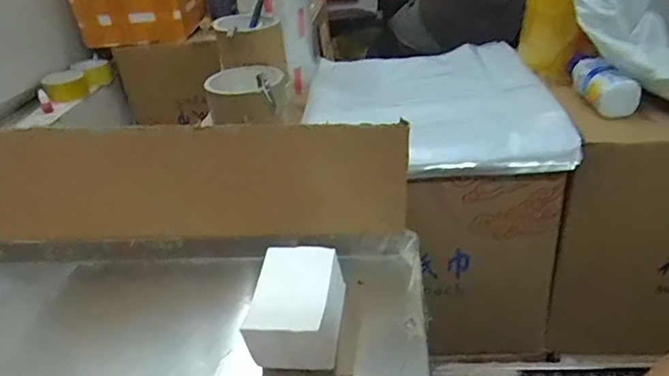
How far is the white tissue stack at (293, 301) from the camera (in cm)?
45.1
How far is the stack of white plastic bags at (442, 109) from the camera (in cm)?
73.1
